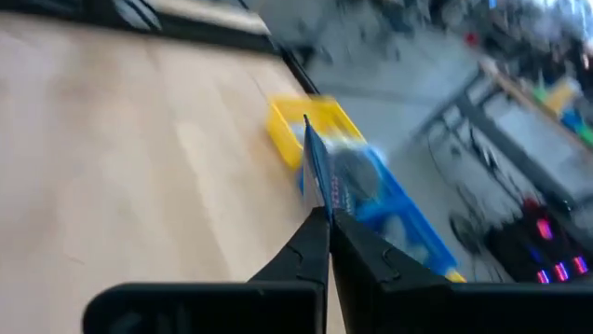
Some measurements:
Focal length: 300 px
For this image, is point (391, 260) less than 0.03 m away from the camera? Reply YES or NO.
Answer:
NO
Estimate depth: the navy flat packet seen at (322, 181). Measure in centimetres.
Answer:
It's about 11.1 cm away.
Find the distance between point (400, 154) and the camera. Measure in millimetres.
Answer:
The camera is 2516 mm from point (400, 154).
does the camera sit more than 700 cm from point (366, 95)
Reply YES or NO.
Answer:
NO
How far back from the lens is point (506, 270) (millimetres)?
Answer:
It's 2116 mm away.
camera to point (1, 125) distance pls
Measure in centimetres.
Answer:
I'd say 31.2 cm.
